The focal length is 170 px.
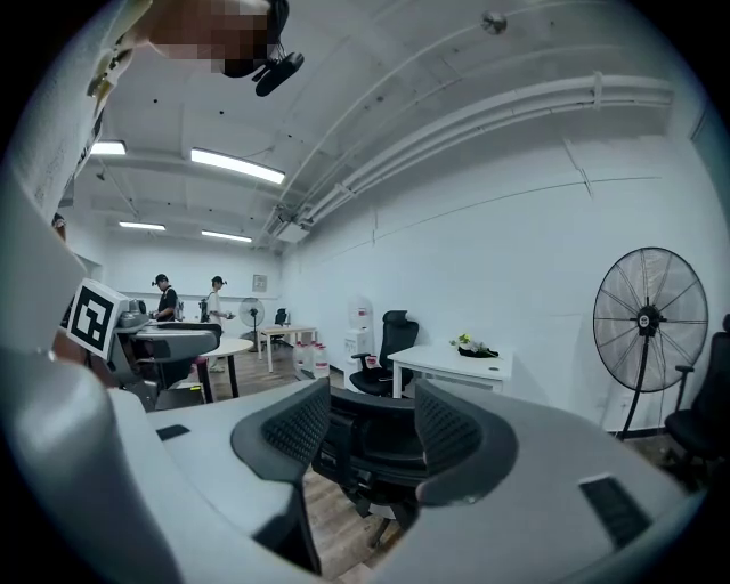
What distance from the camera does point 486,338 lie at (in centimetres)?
146.3

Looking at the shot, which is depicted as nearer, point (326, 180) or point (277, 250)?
point (326, 180)

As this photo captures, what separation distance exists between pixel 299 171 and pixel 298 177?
1.224m

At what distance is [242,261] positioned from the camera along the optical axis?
18.041 feet

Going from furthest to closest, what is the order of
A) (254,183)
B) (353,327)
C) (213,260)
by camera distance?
(213,260)
(254,183)
(353,327)

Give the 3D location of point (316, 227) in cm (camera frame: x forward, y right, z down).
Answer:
(441.6, -125.4, -174.0)

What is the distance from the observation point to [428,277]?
2003mm

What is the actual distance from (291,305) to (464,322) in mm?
4942

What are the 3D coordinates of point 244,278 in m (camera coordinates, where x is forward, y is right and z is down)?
(5.538, -4.264, -0.485)

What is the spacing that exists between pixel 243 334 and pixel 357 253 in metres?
5.155

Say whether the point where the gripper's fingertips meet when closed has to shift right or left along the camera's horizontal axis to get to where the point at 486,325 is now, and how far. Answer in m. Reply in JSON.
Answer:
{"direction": "right", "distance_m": 1.212}

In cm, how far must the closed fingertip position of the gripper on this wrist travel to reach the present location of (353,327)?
256.9

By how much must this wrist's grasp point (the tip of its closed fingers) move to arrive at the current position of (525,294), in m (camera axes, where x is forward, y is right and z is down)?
(1.127, 1.470, -0.030)

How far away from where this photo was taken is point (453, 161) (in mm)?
1787

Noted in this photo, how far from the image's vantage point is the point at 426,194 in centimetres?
208.4

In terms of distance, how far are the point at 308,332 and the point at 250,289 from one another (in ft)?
10.979

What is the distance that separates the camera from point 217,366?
2926mm

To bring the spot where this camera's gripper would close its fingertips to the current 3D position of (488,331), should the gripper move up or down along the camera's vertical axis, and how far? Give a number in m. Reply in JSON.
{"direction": "down", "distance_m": 0.327}

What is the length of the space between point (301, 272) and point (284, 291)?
5.284 ft

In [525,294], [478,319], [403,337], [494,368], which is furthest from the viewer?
[403,337]

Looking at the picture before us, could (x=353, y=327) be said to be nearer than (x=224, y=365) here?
Yes

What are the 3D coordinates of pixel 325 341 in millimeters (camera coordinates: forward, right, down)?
(3616, -809, 1062)

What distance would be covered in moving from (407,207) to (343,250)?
1519mm

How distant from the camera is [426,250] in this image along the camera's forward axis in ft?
6.713

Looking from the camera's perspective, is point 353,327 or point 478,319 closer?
point 478,319

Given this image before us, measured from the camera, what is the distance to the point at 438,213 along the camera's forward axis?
1.943m

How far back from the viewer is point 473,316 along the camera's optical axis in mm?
1580
